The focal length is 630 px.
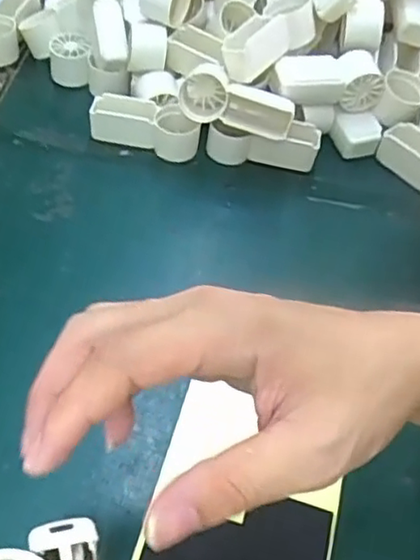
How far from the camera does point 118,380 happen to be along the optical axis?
0.201 metres

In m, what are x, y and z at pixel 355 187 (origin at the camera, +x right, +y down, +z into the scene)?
(0.121, -0.076, 0.554)

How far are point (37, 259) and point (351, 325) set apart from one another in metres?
0.291

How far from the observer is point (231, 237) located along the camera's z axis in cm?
51.9

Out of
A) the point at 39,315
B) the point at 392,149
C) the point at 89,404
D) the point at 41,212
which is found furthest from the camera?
the point at 392,149

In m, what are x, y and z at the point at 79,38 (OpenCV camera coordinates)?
(-0.122, -0.222, 0.597)

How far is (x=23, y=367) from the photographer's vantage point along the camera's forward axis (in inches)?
16.58

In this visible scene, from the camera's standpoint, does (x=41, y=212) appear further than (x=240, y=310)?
Yes

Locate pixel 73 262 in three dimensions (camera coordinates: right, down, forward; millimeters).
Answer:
(-104, -13, 477)

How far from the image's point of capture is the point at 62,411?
7.96 inches

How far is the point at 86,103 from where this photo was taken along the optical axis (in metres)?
0.588

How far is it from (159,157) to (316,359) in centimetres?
36.3

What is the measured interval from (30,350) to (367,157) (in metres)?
0.337

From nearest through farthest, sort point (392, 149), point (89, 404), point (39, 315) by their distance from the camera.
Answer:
point (89, 404)
point (39, 315)
point (392, 149)

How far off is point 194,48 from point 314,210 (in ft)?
0.562

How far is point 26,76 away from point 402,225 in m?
0.368

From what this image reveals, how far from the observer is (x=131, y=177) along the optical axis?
53.9cm

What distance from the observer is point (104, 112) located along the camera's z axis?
532mm

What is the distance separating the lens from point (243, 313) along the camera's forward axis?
216 mm

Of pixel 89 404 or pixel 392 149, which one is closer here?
pixel 89 404

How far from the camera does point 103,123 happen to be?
1.766 feet

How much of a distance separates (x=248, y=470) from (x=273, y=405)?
0.027 metres

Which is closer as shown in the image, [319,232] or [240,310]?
[240,310]
